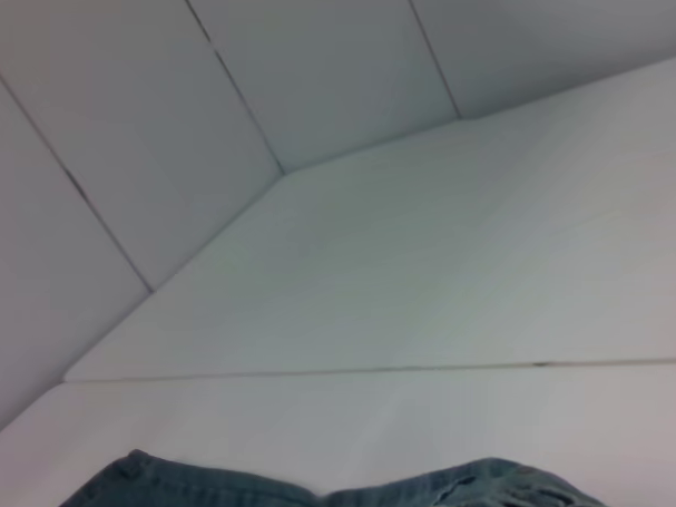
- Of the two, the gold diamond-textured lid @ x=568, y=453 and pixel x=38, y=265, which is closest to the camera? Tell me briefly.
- I can't see the gold diamond-textured lid here.
- Point to a paneled wall, then give the depth in cm.
- x=201, y=123, 113.8 centimeters
- What is the distance between the camera and pixel x=283, y=381? Tell me briefly.
- Roughly 62.7 centimeters.
- Measure the straight-line distance from pixel x=611, y=239 to pixel x=155, y=354. Tell me briefly.
- Around 54.4 centimeters, point to point.
